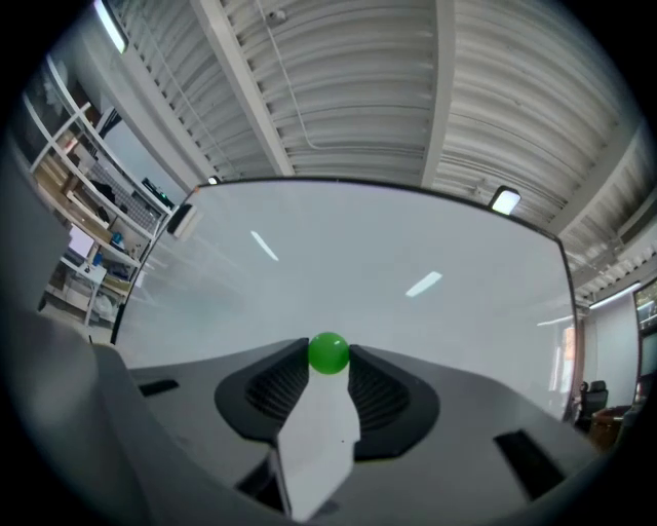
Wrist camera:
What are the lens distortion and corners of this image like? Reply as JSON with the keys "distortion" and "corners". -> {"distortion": "strong fisheye curve", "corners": "black"}
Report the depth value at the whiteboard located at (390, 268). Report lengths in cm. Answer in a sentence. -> I'd say 21.5 centimetres.
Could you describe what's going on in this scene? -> A gripper with black ribbed fingers is at a green ball, in front of a large, shiny white board. Above is a white corrugated ceiling with beams and lights, with cluttered shelves off to the left and a dark chair in the room at the right.
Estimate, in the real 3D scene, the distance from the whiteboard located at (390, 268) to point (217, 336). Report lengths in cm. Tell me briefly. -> Just about 29.9 centimetres.
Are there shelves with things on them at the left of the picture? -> Yes, there are cluttered shelves on the left side.
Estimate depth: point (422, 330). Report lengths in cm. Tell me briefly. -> Around 17.0 centimetres.
